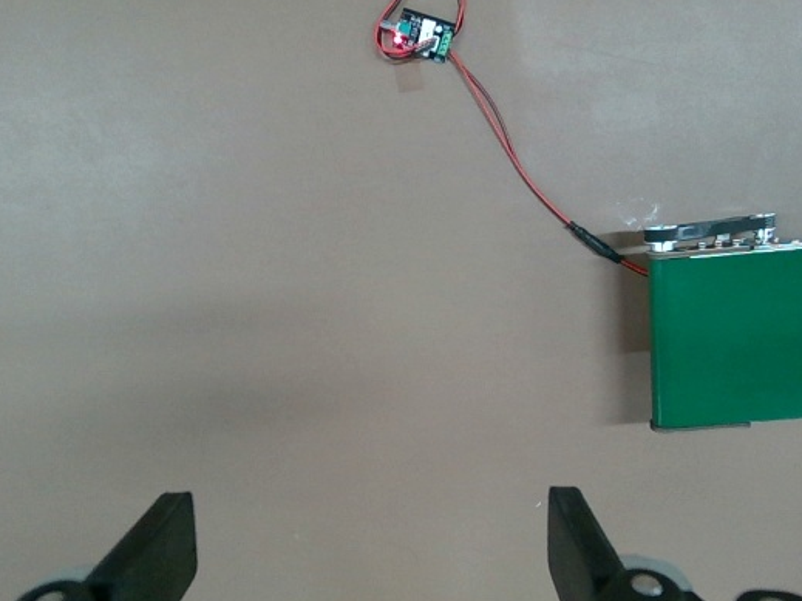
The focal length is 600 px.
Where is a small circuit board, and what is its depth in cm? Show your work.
Position in the image: (416, 30)
Opposite edges: (396, 27), (449, 44)
Span in pixels = sqrt((449 - 396)^2 + (44 - 27)^2) = 56 px
Actual span ≈ 4.9 cm
Distance = focal length * actual span / span in pixels = 600 * 4.9 / 56 = 52.5 cm
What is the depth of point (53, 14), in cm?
53.7
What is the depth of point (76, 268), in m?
0.573
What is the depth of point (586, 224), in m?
0.557
